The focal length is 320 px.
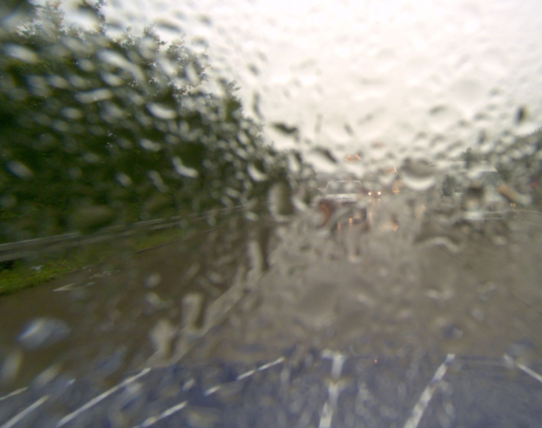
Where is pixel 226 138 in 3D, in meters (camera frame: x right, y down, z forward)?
(-3.09, -5.90, 25.97)

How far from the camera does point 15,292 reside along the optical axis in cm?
662

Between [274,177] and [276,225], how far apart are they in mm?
30734

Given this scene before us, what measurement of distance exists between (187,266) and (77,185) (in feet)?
27.6

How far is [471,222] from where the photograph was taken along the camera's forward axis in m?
10.5

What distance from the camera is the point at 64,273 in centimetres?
782

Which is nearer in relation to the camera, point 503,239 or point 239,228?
point 503,239

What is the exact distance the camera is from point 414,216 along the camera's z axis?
15613 millimetres

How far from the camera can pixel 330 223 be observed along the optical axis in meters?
13.6

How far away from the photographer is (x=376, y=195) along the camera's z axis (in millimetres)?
47173

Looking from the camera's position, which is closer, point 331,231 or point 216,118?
point 331,231

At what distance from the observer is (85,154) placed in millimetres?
13534

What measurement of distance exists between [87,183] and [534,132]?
7650 centimetres

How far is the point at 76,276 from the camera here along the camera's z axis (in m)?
7.55

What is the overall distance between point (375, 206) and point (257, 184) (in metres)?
14.8

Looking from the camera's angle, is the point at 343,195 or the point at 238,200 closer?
the point at 343,195

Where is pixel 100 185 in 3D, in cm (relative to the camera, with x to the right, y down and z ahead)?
(-640, -118, 1453)

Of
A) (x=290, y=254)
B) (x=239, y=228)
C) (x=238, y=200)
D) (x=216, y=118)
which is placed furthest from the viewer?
(x=238, y=200)

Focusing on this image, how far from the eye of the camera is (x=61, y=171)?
14314 mm

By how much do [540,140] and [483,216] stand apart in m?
63.2

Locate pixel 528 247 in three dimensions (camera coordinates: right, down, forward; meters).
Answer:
(6.62, 0.92, 7.20)

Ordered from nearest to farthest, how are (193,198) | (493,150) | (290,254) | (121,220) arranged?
(290,254), (121,220), (193,198), (493,150)

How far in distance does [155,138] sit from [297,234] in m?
9.83
